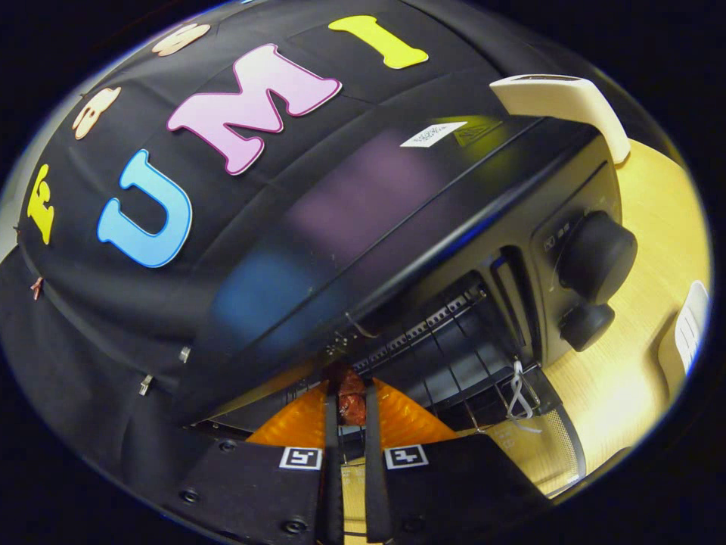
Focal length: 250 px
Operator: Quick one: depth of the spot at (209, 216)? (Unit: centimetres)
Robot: about 50.2 cm
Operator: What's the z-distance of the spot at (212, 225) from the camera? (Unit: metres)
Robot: about 0.515 m
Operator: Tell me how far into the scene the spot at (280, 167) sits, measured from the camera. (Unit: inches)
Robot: about 19.1 in
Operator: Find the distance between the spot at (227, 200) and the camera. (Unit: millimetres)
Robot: about 496 mm
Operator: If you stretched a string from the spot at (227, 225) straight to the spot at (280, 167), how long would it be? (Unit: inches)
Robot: about 8.1 in
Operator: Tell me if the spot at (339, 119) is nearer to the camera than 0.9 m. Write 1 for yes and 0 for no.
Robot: 1
